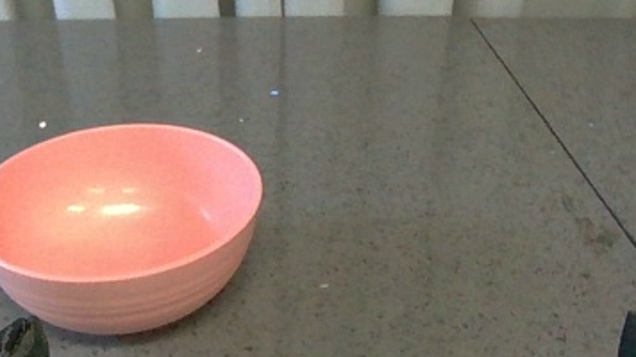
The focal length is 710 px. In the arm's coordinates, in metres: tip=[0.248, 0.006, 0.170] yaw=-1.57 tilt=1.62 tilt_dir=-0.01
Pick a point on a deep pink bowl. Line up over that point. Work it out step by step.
Deep pink bowl: pixel (117, 224)
Spot straight below the gripper: below the picture
Error right in the picture ≈ -0.088 m
Error up in the picture ≈ 0.255 m
Picture right, in the arm's axes = (cos(yaw), sin(yaw)) = (cos(-1.57), sin(-1.57)) = (0.001, -1.000)
Picture up, in the arm's axes = (-sin(yaw), cos(yaw)) = (1.000, 0.001)
Move = error right * picture right + error up * picture up = -0.088 * (0.001, -1.000) + 0.255 * (1.000, 0.001) = (0.255, 0.088) m
New position = tip + move = (0.248, 0.006) + (0.255, 0.088) = (0.503, 0.094) m
Distance to move = sqrt(0.255^2 + 0.088^2) = 0.270 m
Already lined up (within 0.02 m)? 0.270 >= 0.02, so no
